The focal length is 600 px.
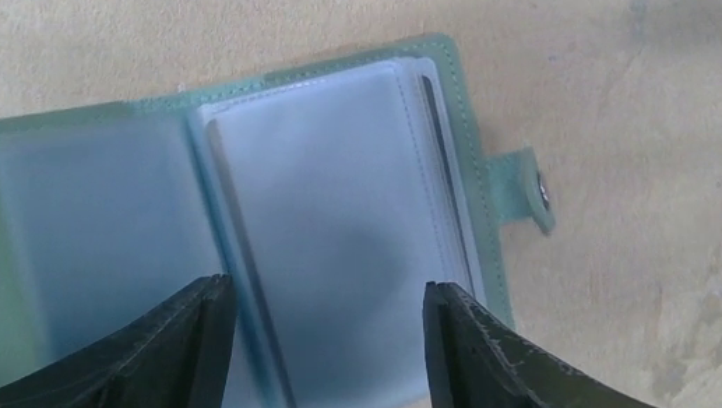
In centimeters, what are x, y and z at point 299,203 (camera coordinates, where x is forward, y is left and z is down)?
(16.2, 1.7, 0.0)

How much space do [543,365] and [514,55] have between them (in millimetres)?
124

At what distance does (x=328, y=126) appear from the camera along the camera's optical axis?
163 mm

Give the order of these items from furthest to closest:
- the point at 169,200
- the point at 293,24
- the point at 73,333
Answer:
the point at 293,24 > the point at 169,200 > the point at 73,333

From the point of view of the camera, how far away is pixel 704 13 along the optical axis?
20.6cm

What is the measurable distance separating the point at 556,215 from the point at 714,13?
9.1 cm

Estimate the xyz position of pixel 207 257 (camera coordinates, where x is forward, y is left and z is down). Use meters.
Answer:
(0.159, 0.041, 0.014)

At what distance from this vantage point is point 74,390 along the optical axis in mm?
79

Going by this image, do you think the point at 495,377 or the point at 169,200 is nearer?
the point at 495,377

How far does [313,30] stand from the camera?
0.175 meters

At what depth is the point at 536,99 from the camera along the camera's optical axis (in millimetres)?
194

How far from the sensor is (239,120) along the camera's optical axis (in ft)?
0.525

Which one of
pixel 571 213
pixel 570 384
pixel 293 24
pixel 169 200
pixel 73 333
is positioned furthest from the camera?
pixel 571 213

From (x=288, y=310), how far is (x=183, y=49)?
78 millimetres

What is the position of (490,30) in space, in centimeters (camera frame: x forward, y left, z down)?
(18.8, -4.1, -5.5)

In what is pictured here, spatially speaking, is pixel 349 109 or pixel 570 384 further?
pixel 349 109

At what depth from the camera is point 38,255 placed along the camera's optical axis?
119mm

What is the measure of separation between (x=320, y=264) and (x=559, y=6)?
0.113 metres

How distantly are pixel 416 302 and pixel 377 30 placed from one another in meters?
0.081

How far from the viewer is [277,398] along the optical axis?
0.555ft

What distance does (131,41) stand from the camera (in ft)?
0.537

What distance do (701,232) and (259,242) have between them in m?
0.158

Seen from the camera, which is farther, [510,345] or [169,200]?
[169,200]
